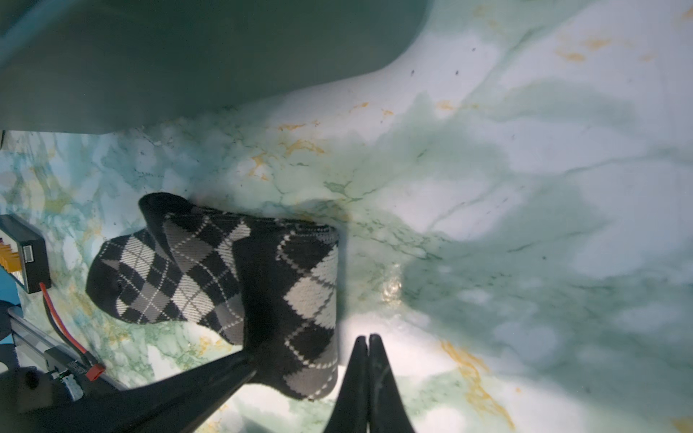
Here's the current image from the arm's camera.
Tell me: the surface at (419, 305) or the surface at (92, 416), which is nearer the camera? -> The surface at (92, 416) is nearer the lens.
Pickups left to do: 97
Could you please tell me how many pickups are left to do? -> 97 pickups
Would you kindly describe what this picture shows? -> A robot gripper is positioned over a marble-patterned surface with folded argyle socks on it, beside a grey-green container and some wiring.
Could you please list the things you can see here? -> Folded argyle socks, a grey-green container, black gripper parts, red and black wires, and a marble-patterned surface.
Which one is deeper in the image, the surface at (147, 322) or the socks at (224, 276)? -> I think the surface at (147, 322).
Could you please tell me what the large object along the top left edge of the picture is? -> A smooth grey-green container
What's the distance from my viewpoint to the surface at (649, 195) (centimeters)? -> 7.6 cm.
